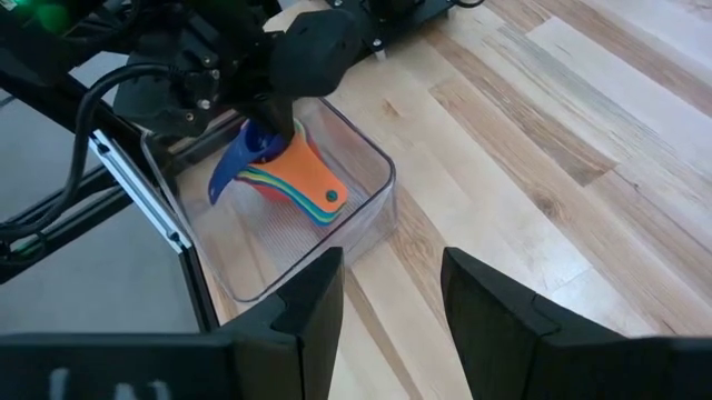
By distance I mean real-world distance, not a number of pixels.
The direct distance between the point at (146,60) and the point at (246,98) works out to 70 millimeters.
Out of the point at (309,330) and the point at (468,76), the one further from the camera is the point at (468,76).
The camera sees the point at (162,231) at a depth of 408 millimeters.
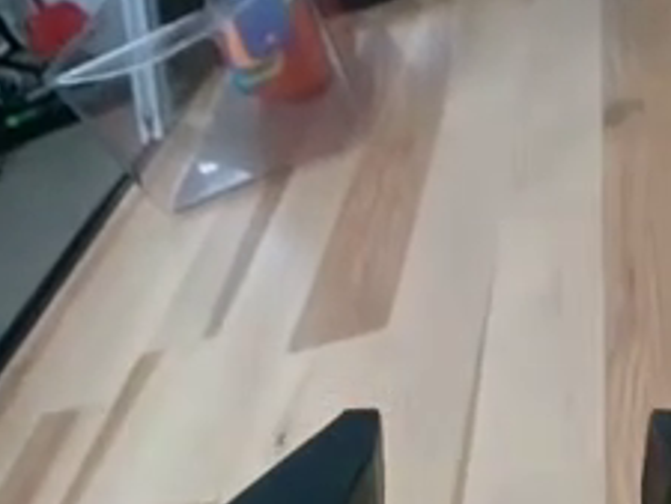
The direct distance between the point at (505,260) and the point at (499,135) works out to 110 millimeters.
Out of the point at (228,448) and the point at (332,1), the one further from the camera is the point at (332,1).
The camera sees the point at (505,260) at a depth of 376 millimeters.
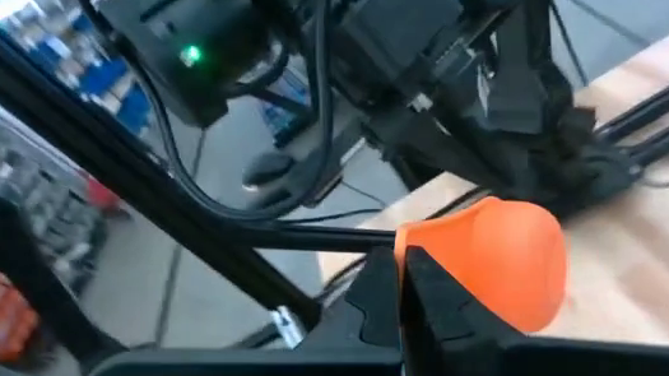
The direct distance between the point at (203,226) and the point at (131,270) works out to 3196 millimeters.
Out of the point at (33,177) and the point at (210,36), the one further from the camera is the point at (33,177).
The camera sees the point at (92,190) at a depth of 3880 millimeters.
